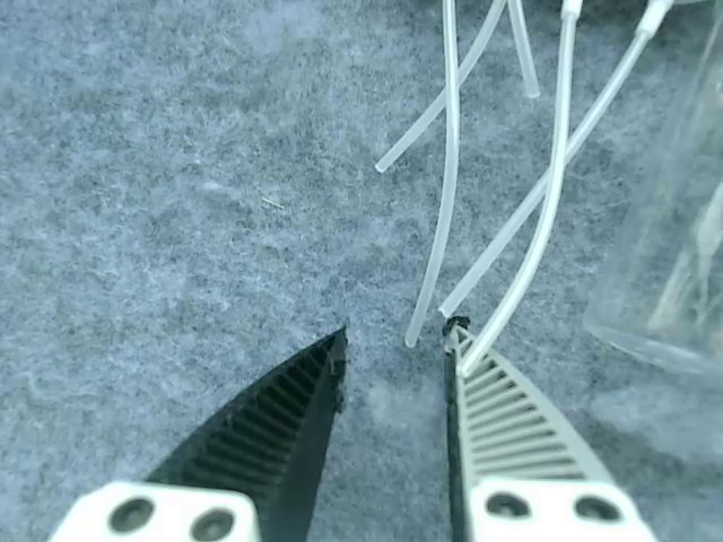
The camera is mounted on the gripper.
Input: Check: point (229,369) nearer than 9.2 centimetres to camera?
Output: No.
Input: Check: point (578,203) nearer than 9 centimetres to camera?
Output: No.
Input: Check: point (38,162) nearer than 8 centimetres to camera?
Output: No.
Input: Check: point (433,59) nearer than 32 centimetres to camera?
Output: Yes.
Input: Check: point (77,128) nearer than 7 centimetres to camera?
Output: No.
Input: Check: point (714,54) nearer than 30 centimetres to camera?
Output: Yes.
